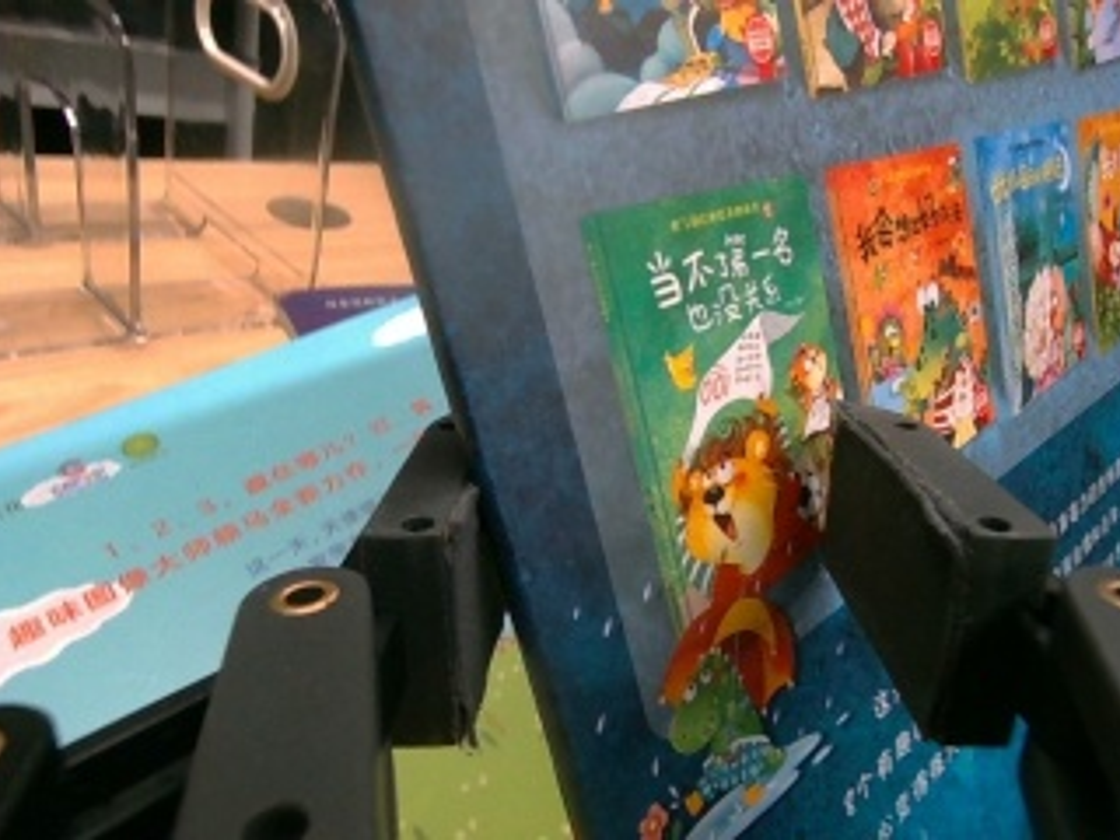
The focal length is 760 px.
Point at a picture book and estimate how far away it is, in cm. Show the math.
Position in the image: (1023, 155)
Edges: (1023, 129), (1050, 384)
Apparent span = √((1050 − 1023)² + (384 − 129)²) = 256 px
Physical span ≈ 5.2 cm
Distance from the camera = focal length × physical span / apparent span = 760 × 5.2 / 256 = 15.4 cm
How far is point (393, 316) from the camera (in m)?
0.282
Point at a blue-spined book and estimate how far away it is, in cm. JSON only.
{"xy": [1093, 453], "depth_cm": 17.2}
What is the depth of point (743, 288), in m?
0.092
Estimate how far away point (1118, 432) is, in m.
0.179
